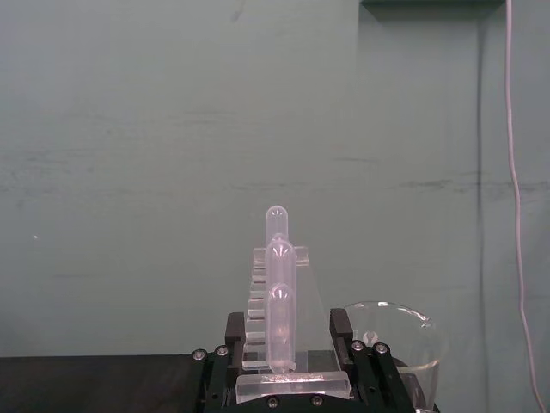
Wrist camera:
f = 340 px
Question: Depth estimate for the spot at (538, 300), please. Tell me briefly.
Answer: The range from the camera to the spot at (538, 300) is 73.4 cm.

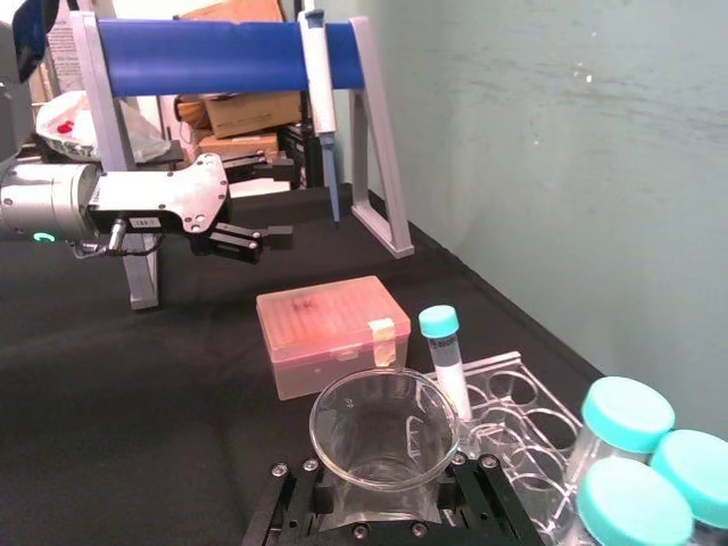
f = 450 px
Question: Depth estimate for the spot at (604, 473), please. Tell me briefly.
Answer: The range from the camera to the spot at (604, 473) is 16.7 cm.

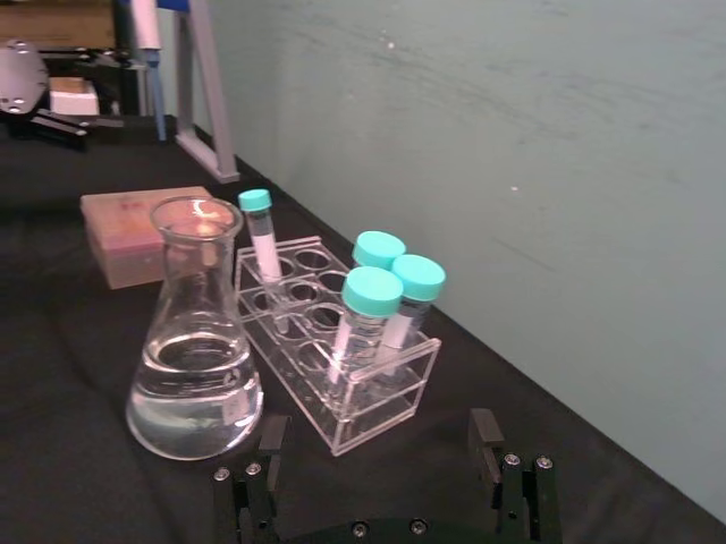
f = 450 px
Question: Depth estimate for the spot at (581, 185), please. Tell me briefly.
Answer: The range from the camera to the spot at (581, 185) is 59.5 cm.

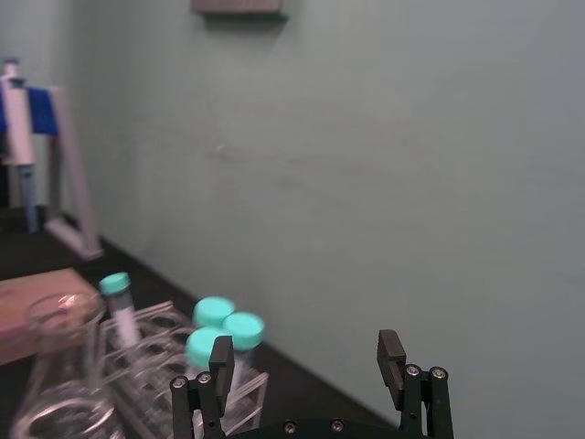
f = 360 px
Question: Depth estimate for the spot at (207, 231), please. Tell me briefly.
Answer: The range from the camera to the spot at (207, 231) is 86.0 cm.

